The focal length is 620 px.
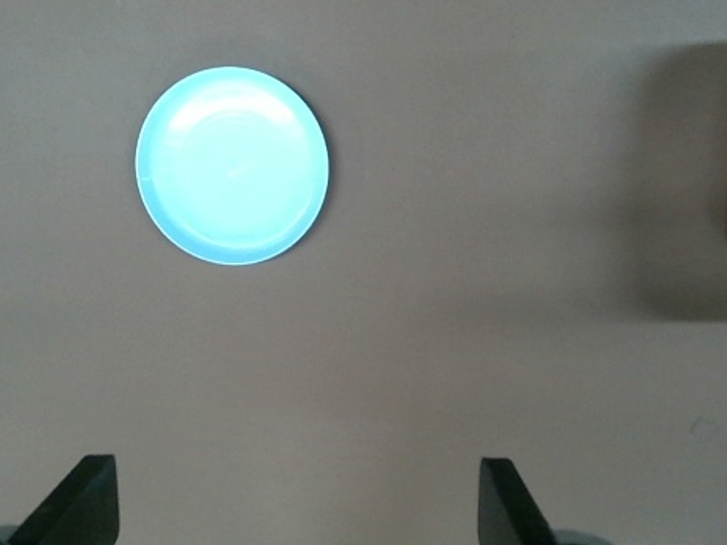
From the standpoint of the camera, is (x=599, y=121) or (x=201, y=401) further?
(x=201, y=401)

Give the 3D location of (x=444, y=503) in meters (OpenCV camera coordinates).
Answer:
(0.085, 0.244, 0.657)

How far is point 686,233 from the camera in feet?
1.938

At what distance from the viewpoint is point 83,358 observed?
2.090ft

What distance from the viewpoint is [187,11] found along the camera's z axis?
562 millimetres

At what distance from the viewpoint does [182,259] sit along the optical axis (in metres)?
0.612

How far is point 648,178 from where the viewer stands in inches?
22.88

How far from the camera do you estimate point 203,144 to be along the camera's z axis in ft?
1.913

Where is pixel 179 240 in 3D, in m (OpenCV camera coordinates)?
(-0.180, -0.032, 0.593)

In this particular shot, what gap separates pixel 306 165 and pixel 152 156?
0.150 meters

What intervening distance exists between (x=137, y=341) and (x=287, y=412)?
17.4cm

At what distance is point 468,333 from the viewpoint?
24.32 inches

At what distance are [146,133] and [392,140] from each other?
234 millimetres

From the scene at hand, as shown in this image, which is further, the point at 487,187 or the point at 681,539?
the point at 681,539

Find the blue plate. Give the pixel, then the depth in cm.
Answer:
(232, 163), 58.6 cm

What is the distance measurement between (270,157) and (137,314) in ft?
0.705

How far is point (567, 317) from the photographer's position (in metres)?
0.611
